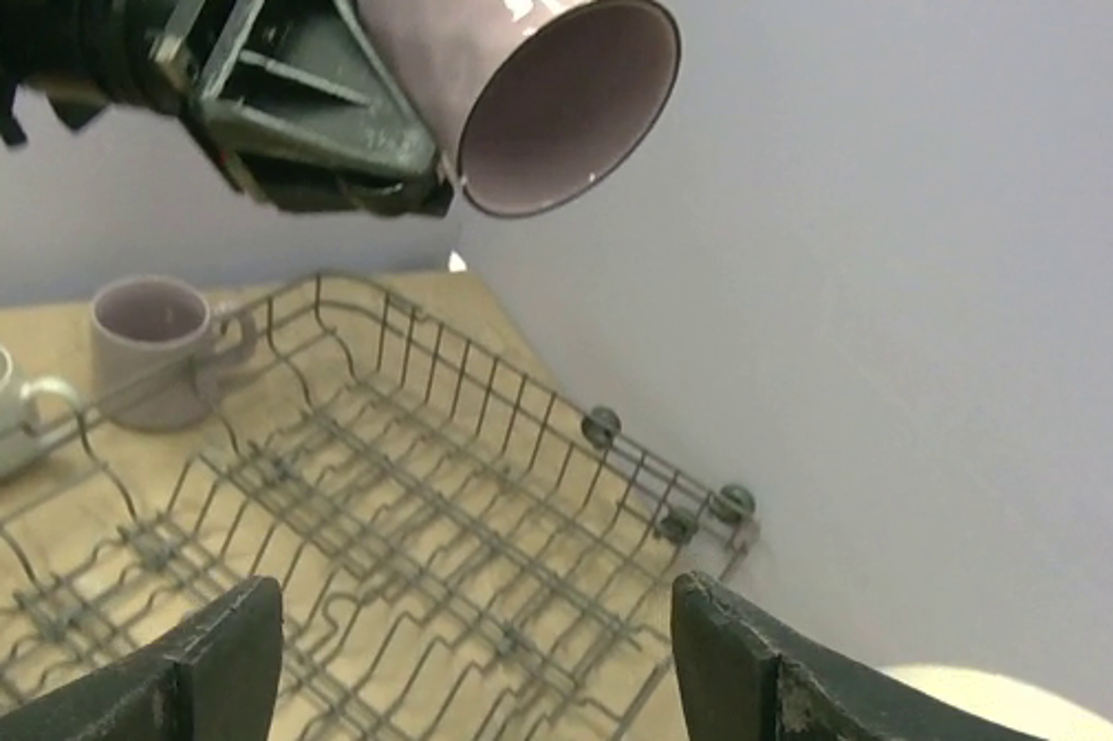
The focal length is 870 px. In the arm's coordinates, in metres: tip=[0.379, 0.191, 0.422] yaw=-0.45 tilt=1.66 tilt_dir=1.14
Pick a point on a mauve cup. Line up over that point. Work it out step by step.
Mauve cup: at (552, 120)
Spot straight below the gripper: below the picture
Offset right in the picture ≈ 0.028 m
Offset up in the picture ≈ 0.222 m
Picture right, in the arm's axes = (cos(yaw), sin(yaw)) = (cos(-0.45), sin(-0.45)) = (0.900, -0.435)
Picture up, in the arm's axes = (-sin(yaw), cos(yaw)) = (0.435, 0.900)
Move = offset right × picture right + offset up × picture up = 0.028 × (0.900, -0.435) + 0.222 × (0.435, 0.900) = (0.122, 0.188) m
Target = tip + move = (0.379, 0.191) + (0.122, 0.188) = (0.501, 0.379) m
Length of the move = √(0.122² + 0.188²) = 0.224 m
Lined up already (within 0.02 m)? 0.224 ≥ 0.02, so no
